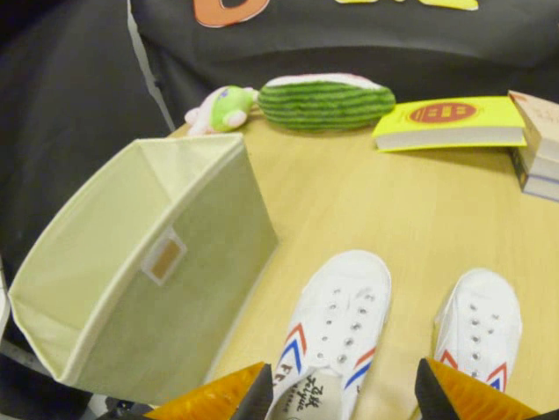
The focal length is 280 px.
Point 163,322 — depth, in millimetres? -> 201
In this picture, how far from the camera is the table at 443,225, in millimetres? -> 325
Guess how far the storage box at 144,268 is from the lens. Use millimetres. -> 180
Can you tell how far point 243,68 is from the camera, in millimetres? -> 774
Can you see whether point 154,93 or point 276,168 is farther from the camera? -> point 154,93
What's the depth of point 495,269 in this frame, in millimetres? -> 252
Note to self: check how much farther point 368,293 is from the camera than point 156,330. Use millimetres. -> 53
